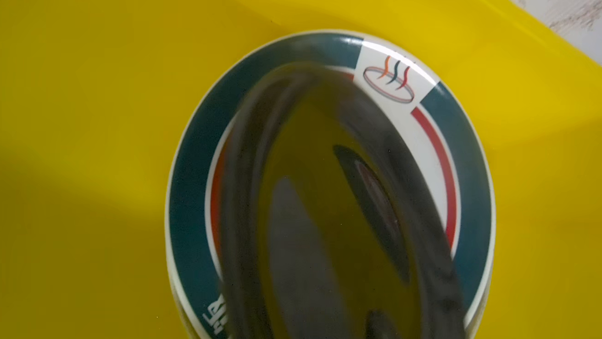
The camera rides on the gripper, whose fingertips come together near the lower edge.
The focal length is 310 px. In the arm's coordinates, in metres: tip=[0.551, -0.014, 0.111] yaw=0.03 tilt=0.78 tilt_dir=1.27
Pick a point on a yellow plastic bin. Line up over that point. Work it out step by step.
Yellow plastic bin: at (78, 0)
Where the gripper would land: (268, 289)
Gap right in the picture ≈ -0.115 m
Gap up in the picture ≈ 0.150 m
Picture right, in the arm's axes = (cos(yaw), sin(yaw)) = (cos(0.03), sin(0.03)) = (1.000, 0.030)
Picture up, in the arm's axes = (-sin(yaw), cos(yaw)) = (-0.030, 1.000)
Move = gap right × picture right + gap up × picture up = -0.115 × (1.000, 0.030) + 0.150 × (-0.030, 1.000) = (-0.120, 0.147) m
New position = tip + move = (0.551, -0.014) + (-0.120, 0.147) = (0.431, 0.133) m
Length of the move = √((-0.120)² + 0.147²) = 0.190 m
Lined up before the move (within 0.02 m)? 0.190 ≥ 0.02, so no
